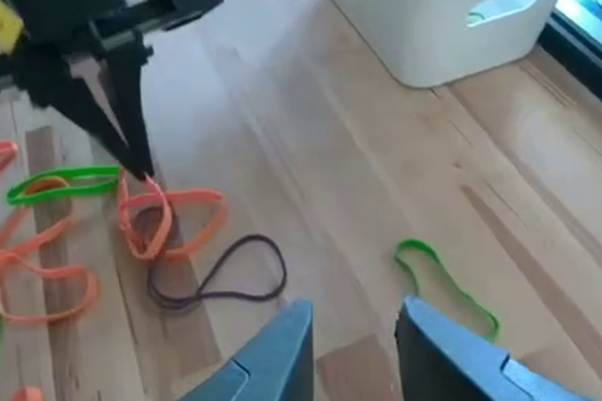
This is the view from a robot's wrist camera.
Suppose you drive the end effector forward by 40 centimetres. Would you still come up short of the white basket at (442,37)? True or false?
False
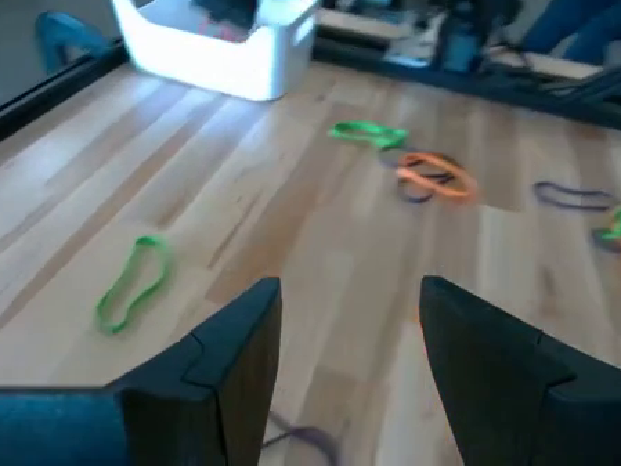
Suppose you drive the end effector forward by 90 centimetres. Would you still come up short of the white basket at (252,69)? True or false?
False
